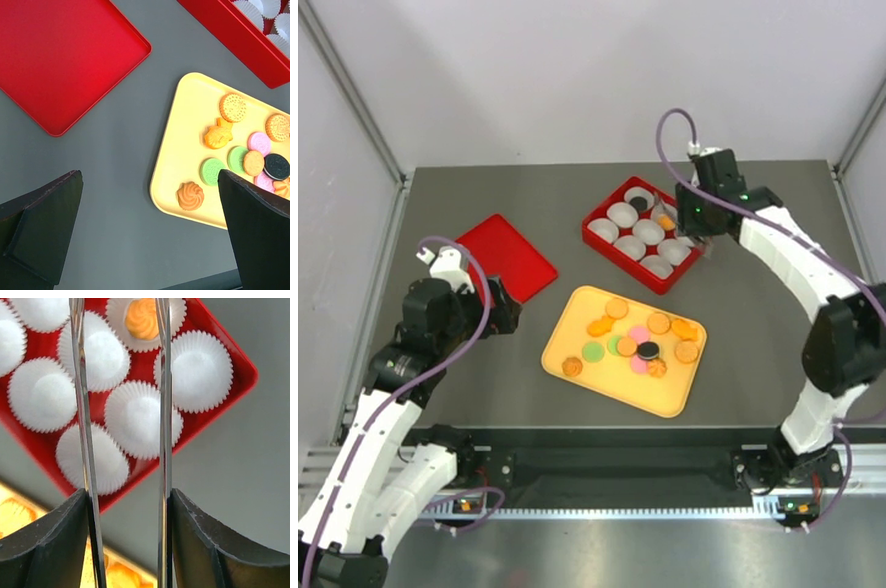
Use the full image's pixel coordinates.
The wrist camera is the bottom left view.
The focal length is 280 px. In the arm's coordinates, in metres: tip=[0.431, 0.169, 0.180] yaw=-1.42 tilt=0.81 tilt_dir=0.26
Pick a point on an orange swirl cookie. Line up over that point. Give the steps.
Orange swirl cookie: at (143, 317)
Going straight down, the gripper lands at: (145, 467)
Offset right in the image ≈ -0.003 m
Offset up in the image ≈ 0.143 m
Image right, in the arm's axes = (cos(yaw), sin(yaw)) = (cos(-1.42), sin(-1.42)) = (0.150, -0.989)
Image up, in the arm's axes = (-sin(yaw), cos(yaw)) = (0.989, 0.150)
Move = offset right * image right + offset up * image up = -0.003 * (0.150, -0.989) + 0.143 * (0.989, 0.150) = (0.141, 0.024) m
New position = tip + move = (0.431, 0.169) + (0.141, 0.024) = (0.572, 0.193) m
Length of the move = sqrt(0.141^2 + 0.024^2) = 0.143 m
Lined up already (within 0.02 m)? 0.143 >= 0.02, so no
